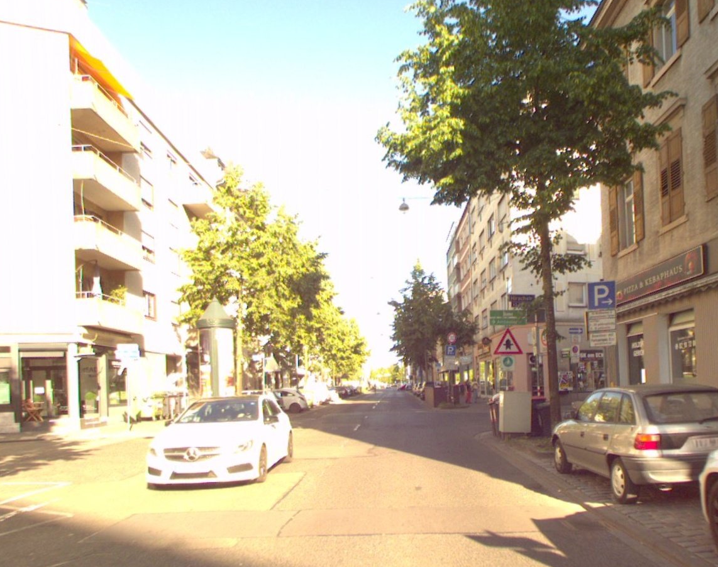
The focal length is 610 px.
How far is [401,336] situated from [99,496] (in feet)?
176

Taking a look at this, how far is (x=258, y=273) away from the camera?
2880 cm

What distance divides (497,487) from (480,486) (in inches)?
10.2

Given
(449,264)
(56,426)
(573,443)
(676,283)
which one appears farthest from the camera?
(449,264)

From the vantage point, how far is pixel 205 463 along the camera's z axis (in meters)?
9.29

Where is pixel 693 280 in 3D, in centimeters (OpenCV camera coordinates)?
(754, -6, 1359)

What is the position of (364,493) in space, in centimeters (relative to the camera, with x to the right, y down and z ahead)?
(8, 291, 822)

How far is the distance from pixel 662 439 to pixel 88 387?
27.4 meters

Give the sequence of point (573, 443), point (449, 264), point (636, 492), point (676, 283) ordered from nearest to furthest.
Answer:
point (636, 492) < point (573, 443) < point (676, 283) < point (449, 264)

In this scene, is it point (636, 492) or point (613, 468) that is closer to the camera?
point (636, 492)

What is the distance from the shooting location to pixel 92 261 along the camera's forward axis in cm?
2753

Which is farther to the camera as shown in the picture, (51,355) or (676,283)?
(51,355)

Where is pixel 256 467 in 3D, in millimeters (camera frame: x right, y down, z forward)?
(-1640, 2916, 9502)

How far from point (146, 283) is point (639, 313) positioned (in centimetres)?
2401

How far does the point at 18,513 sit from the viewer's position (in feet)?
25.7

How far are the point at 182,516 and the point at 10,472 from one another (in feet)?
24.5

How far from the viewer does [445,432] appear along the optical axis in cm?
1837

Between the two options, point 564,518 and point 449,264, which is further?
point 449,264

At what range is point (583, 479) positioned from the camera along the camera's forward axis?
8612mm

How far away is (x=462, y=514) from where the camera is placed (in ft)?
22.0

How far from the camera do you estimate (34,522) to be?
7.29 meters

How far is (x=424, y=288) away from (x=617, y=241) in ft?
152

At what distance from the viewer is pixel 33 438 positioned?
21.1 metres
